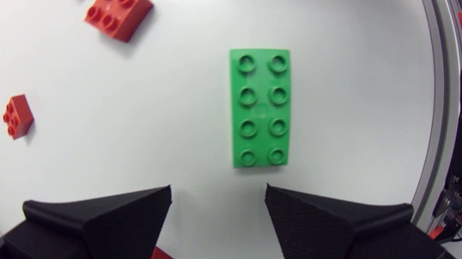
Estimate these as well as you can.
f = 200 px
Q: Measure the width of the green two-by-four plastic brick from the image. Tell me briefly.
A: Around 1.2 in, I'd say.
Q: What depth does the camera see the green two-by-four plastic brick at? Tell me briefly.
A: Around 3.8 in.
